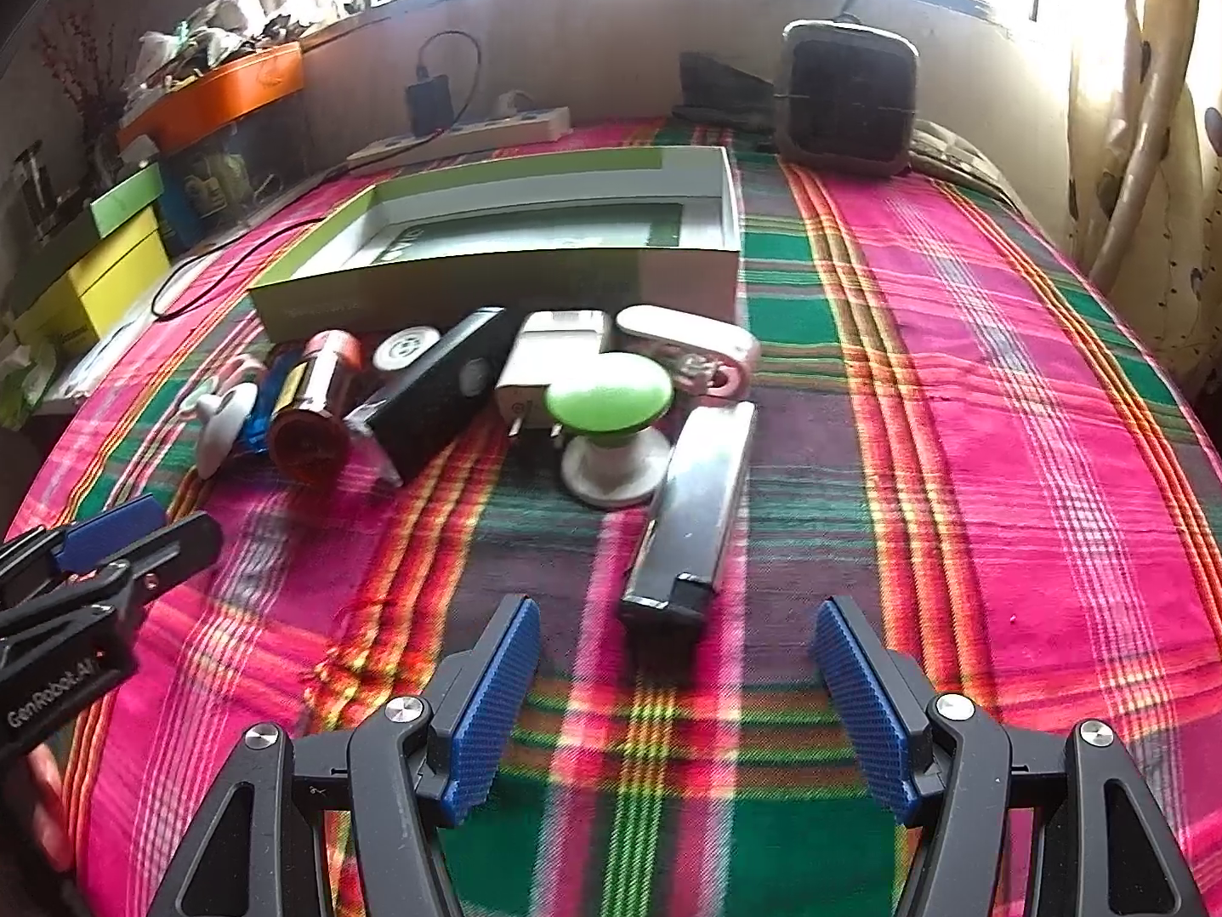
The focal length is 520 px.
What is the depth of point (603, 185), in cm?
29.1
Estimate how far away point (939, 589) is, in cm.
12.8
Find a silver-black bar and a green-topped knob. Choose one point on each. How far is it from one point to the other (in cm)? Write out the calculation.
Silver-black bar: at (695, 505), depth ~ 13.8 cm
Green-topped knob: at (611, 418), depth ~ 13.2 cm
Offset in the image plane ~ 3.1 cm
Depth offset = 13.8 - 13.2 = 0.6 cm
Straight-line distance = sqrt(offset in the image plane**2 + depth offset**2) = sqrt(3.1**2 + 0.6**2) = 3.2 cm
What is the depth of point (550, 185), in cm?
29.0
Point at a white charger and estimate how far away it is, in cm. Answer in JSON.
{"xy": [549, 355], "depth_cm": 16.4}
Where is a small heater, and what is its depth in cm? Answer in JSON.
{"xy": [846, 99], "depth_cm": 32.0}
